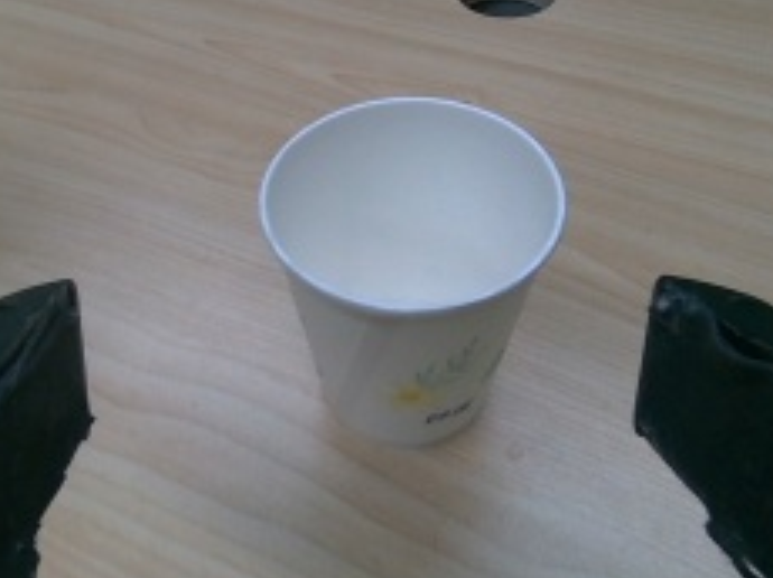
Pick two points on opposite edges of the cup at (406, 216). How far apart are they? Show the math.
Physical size ≈ 8.9 cm
Edges: (326, 393), (459, 103)
Size in the image = √((459 - 326)² + (393 - 103)²) = 319 px
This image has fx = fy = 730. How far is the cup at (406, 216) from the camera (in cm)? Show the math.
Depth = focal length · physical size / size in the image = 730 · 8.9 / 319 = 20.4 cm
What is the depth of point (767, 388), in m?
0.07
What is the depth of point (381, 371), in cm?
18.3
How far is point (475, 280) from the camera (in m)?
0.21
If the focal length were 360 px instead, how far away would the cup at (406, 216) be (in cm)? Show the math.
Depth = focal length · physical size / size in the image = 360 · 8.9 / 319 = 10.0 cm
